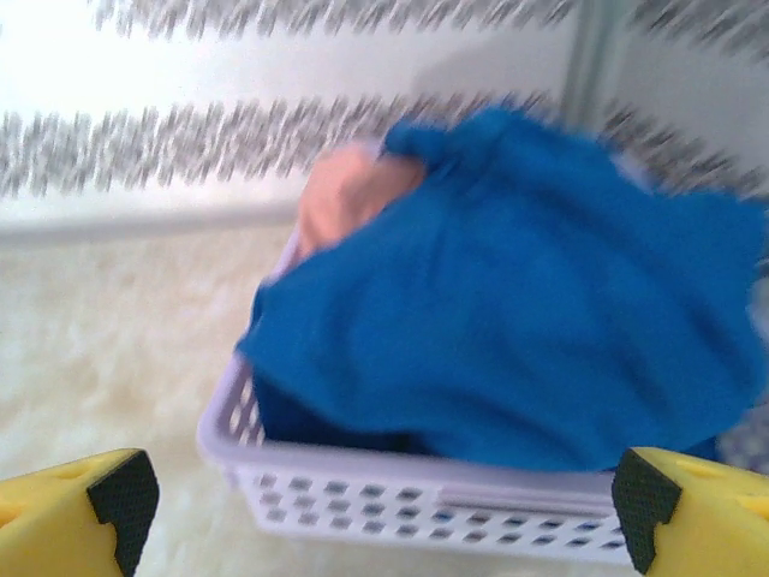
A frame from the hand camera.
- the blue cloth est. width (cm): 16.3
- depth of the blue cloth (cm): 16.5
